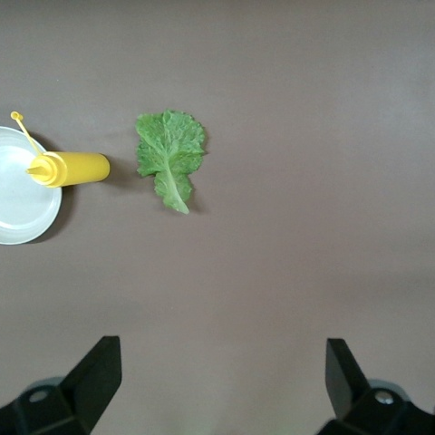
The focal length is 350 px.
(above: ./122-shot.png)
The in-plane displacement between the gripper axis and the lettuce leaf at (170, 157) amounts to 11.3 cm to the left and 11.2 cm up.
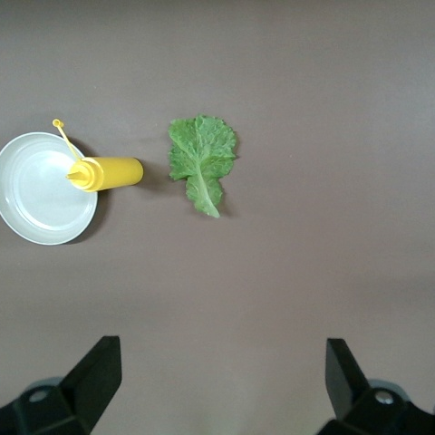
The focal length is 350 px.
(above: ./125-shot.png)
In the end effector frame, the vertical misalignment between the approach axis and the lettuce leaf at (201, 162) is 10.3 cm up.
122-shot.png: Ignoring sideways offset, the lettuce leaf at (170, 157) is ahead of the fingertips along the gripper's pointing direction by 41.8 cm.
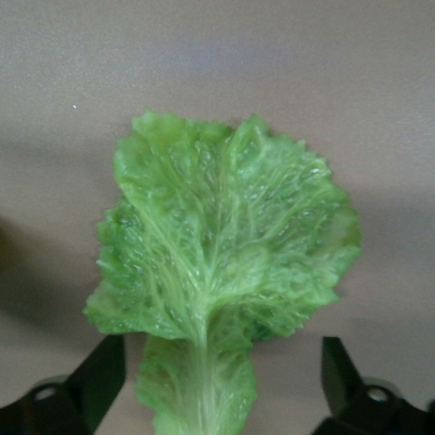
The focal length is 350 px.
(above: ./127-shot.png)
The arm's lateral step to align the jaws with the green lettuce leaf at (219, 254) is 0.2 cm to the left.
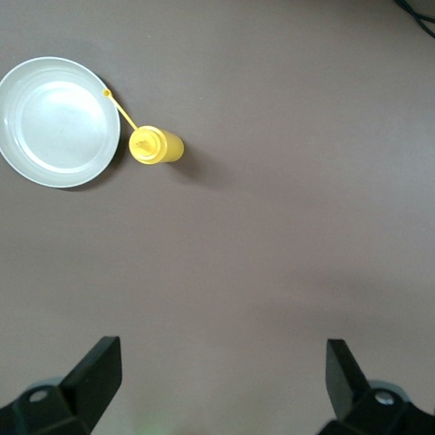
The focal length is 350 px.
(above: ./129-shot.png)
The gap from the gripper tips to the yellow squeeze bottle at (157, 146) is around 32.7 cm.
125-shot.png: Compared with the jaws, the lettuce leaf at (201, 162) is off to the left.
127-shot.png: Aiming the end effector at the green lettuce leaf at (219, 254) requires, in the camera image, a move up.
